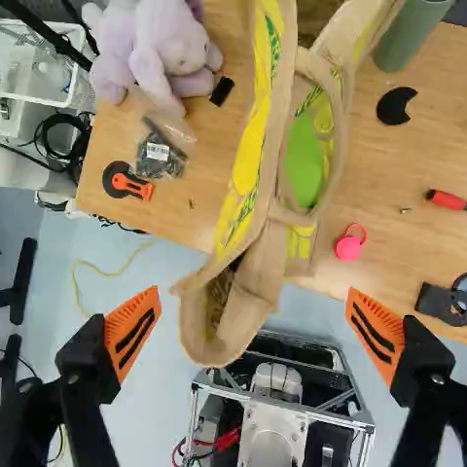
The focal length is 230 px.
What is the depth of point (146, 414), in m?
1.324
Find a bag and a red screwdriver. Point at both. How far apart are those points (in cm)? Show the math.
Bag: pixel (253, 274), depth ≈ 25.9 cm
Red screwdriver: pixel (441, 198), depth ≈ 44.9 cm
Offset in the image plane ≈ 38.6 cm
Depth offset = 44.9 - 25.9 = 19.0 cm
Straight-line distance = sqrt(offset in the image plane^2 + depth offset^2) = sqrt(38.6^2 + 19.0^2) = 43.0 cm
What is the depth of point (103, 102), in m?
0.571
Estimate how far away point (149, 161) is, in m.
0.528
